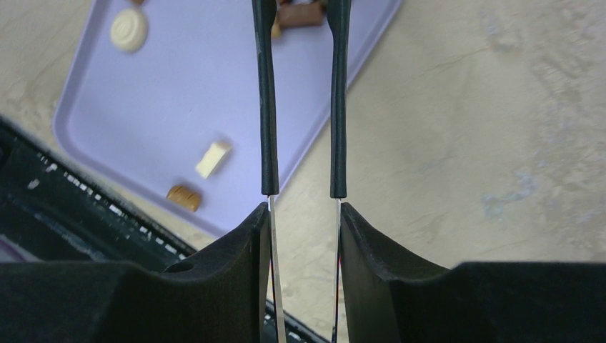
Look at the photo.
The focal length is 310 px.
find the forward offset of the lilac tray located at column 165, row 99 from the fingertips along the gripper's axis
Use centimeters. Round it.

About 16 centimeters

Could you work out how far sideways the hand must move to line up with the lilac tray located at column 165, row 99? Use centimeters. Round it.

Left 13 centimeters

